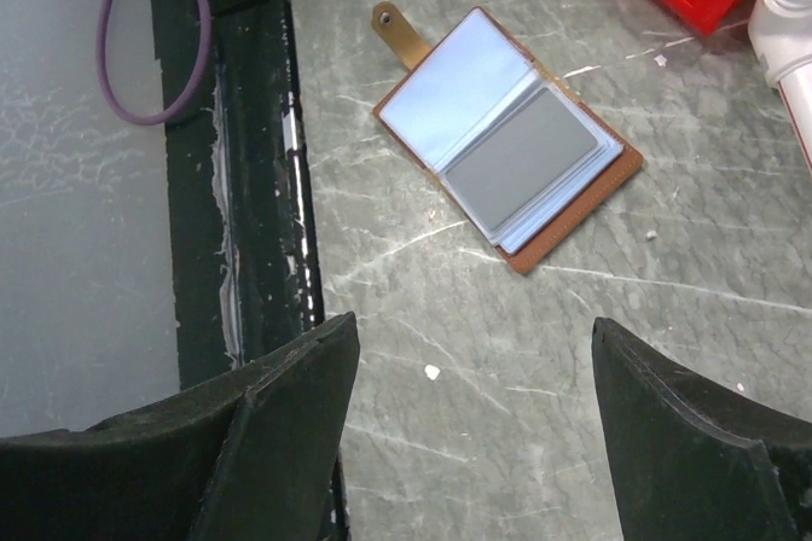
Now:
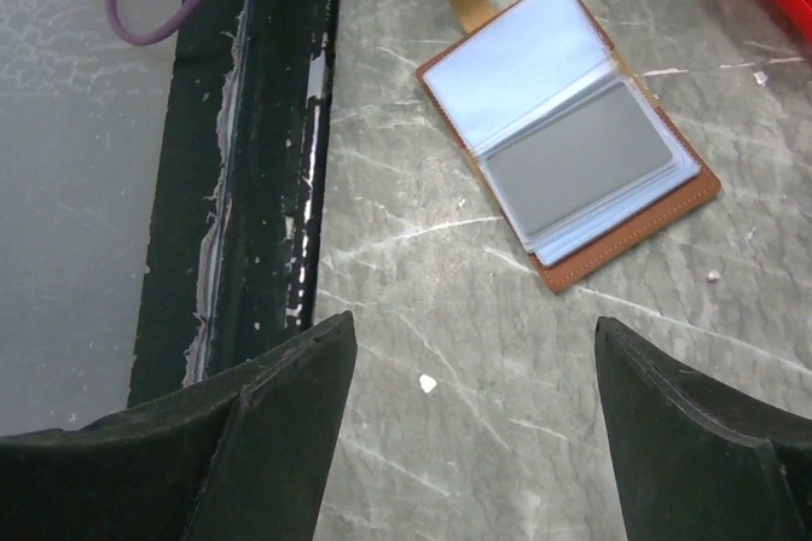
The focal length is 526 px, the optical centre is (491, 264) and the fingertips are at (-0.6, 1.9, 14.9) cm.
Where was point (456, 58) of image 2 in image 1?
[404, 93]
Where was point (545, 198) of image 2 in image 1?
[500, 197]
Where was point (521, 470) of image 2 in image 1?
[522, 428]
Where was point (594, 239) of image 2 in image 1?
[546, 223]
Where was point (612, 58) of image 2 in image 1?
[534, 68]
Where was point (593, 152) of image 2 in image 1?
[533, 151]
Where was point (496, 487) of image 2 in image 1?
[504, 446]
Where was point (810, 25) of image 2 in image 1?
[686, 11]
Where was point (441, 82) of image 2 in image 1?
[396, 116]
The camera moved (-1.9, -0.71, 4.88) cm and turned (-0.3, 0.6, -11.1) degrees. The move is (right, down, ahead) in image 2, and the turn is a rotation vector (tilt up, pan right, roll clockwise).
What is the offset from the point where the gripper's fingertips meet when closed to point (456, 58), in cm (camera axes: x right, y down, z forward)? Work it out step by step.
Match in image 1: (404, 93)
Lens distortion: small
With the camera's turn undone = (404, 93) rotated by (0.3, -0.6, 11.1) degrees = (433, 76)
Disparity in x = 433 − 456 = -23 px
Pixels from centre = 433 − 491 = -58 px
Depth = (focal length × move right − pixels from centre × move ahead) ÷ disparity = (526 × (-1.9) − (-58) × 4.88) ÷ (-23) = (-999.4 − (-283.04)) ÷ (-23) = -716.36 ÷ (-23) = 31.1 cm
Right of the camera = (x − centre x) × depth ÷ focal length = (456 − 491) × 31.1 ÷ 526 = -2.1 cm
Down from the camera = (y − centre y) × depth ÷ focal length = (58 − 264) × 31.1 ÷ 526 = -12.2 cm
Offset = (right, down, depth) − fingertips = (-2.1, -12.2, 31.1) − (-0.6, 1.9, 14.9) = (-1.5, -14.1, 16.2) cm
Between the fingers? no
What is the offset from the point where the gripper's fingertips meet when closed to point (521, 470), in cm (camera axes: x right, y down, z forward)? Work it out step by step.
Match in image 1: (522, 428)
Lens distortion: small
With the camera's turn undone = (522, 428) rotated by (0.3, -0.6, 11.1) degrees = (485, 427)
Disparity in y = 427 − 470 = -43 px
Pixels from centre = 427 − 264 = 163 px
Depth = (focal length × move down − pixels from centre × move ahead) ÷ disparity = (526 × (-0.71) − 163 × 4.88) ÷ (-43) = (-373.46 − 795.44) ÷ (-43) = -1168.9 ÷ (-43) = 27.2 cm
Right of the camera = (x − centre x) × depth ÷ focal length = (521 − 491) × 27.2 ÷ 526 = 1.6 cm
Down from the camera = (y − centre y) × depth ÷ focal length = (470 − 264) × 27.2 ÷ 526 = 10.7 cm
Offset = (right, down, depth) − fingertips = (1.6, 10.7, 27.2) − (-0.6, 1.9, 14.9) = (2.2, 8.8, 12.3) cm
Between the fingers? no
